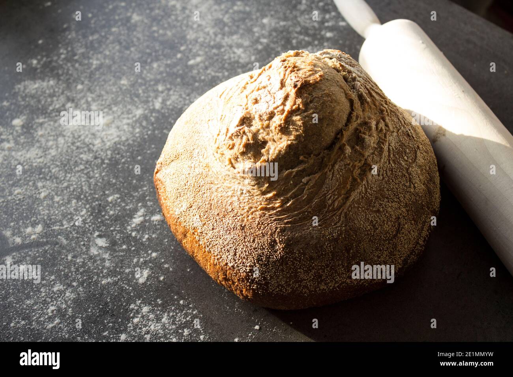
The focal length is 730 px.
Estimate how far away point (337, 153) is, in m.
0.526
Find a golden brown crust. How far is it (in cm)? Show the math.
Location: (306, 185)
Edge pixels: (156, 183), (437, 179)
Apparent size = sqrt((437 - 156)^2 + (183 - 179)^2) = 281 px
Real size ≈ 21.0 cm
Distance from the camera = focal length * real size / apparent size = 730 * 21.0 / 281 = 54.6 cm
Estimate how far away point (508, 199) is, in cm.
58.6
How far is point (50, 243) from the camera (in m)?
0.646
